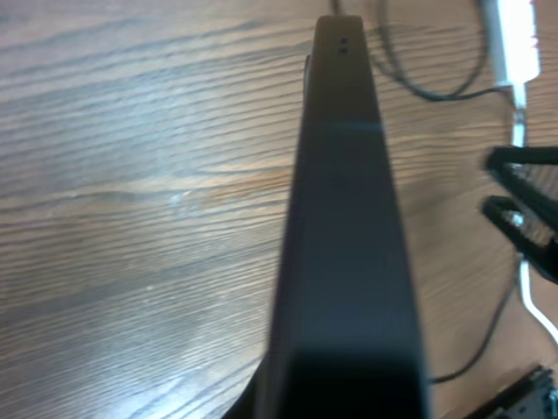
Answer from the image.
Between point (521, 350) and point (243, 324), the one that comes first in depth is point (243, 324).
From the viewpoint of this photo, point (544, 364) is 54.4 cm away.
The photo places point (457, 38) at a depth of 43.8 cm.
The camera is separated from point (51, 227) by 27.2 cm.
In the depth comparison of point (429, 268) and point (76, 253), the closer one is point (76, 253).
